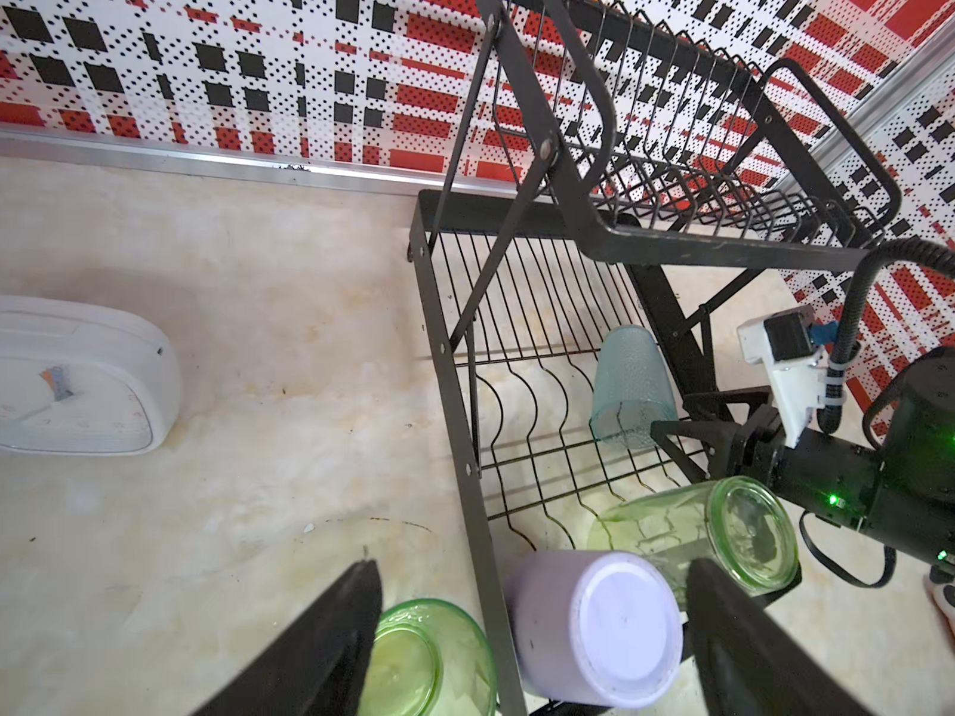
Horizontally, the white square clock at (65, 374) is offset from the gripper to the left.
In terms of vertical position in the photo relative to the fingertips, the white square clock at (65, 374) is further up.
